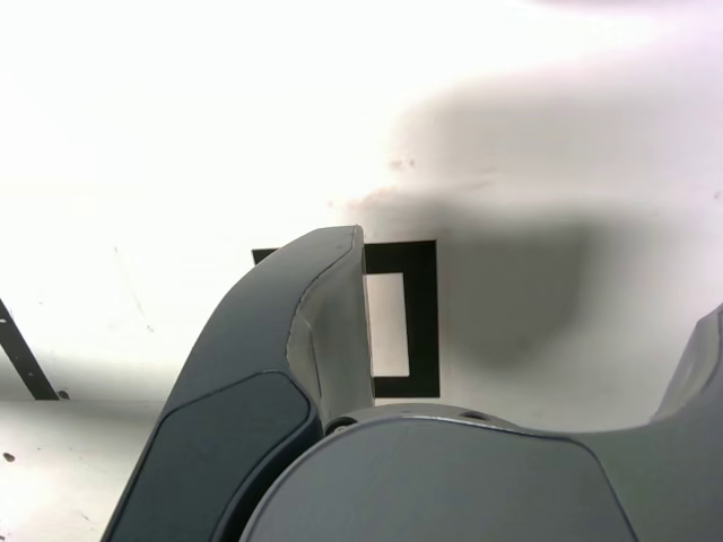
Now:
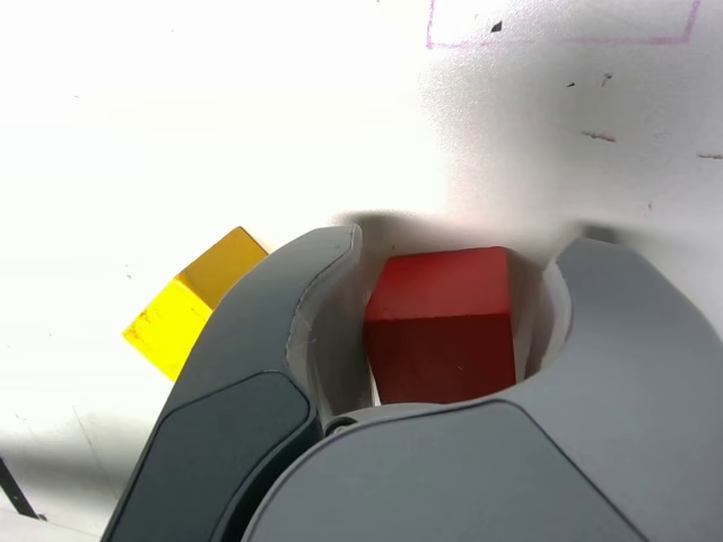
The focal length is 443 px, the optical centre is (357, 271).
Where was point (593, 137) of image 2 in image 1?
out of view
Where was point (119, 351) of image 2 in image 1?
[147, 87]
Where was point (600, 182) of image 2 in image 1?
out of view
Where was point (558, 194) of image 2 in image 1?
out of view
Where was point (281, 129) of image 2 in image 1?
out of view
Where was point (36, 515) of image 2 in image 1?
[56, 394]
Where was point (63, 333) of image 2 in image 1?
[80, 81]
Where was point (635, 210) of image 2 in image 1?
out of view
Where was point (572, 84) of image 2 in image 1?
out of view
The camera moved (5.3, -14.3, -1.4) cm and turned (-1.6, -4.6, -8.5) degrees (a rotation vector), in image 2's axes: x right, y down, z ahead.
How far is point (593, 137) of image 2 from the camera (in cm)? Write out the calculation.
In image 1: out of view, so can't triangulate
Estimated depth ≈ 12.2 cm
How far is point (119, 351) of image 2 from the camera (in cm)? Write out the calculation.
In image 1: (147, 87)
Lens distortion: small
Without the rotation = (147, 87) rotated by (1.6, 4.6, 8.5) degrees = (216, 52)
Parallax in y = 52 − 351 = -299 px
Pixels from centre = 52 − 271 = -219 px
Depth = (focal length × move down − pixels from centre × move ahead) ÷ parallax = (443 × (-14.3) − (-219) × (-1.4)) ÷ (-299) = (-6334.9 − 306.6) ÷ (-299) = -6641.5 ÷ (-299) = 22.2 cm
